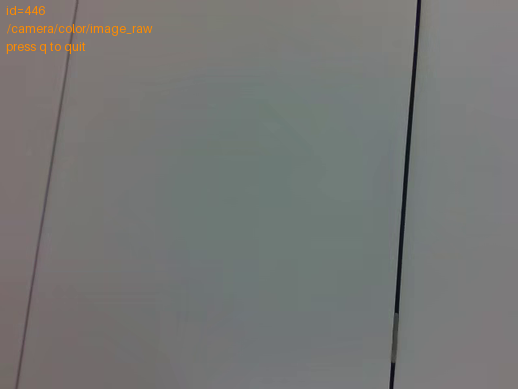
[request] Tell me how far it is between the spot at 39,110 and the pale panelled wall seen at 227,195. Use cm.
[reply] 26.2cm
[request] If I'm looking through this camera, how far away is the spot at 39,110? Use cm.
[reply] 59.5cm
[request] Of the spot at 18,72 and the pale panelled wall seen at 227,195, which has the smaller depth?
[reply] the pale panelled wall seen at 227,195
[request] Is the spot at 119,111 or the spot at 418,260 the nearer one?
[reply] the spot at 418,260
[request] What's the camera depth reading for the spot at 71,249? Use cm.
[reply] 56.5cm
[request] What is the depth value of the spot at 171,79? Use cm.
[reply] 55.1cm
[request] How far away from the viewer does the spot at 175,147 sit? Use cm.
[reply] 54.1cm
